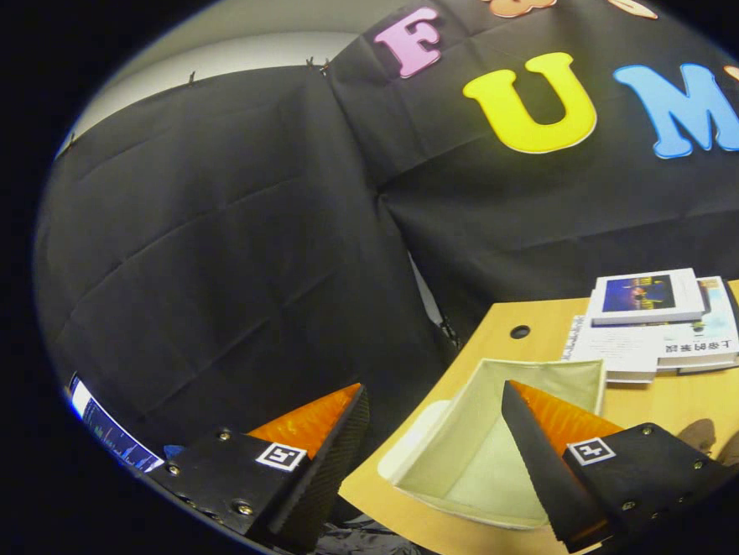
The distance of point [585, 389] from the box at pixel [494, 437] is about 19.3 cm.
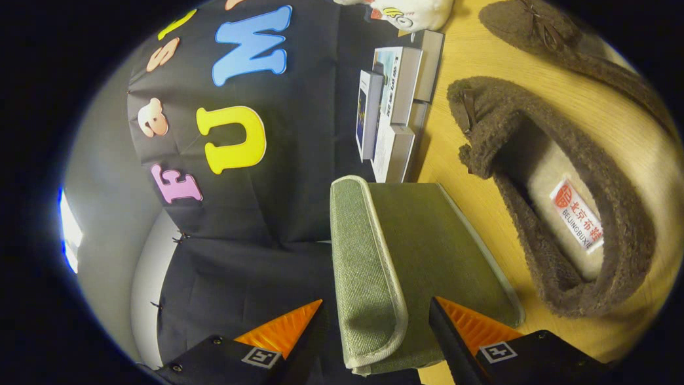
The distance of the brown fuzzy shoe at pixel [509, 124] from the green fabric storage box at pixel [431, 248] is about 16.9 cm.
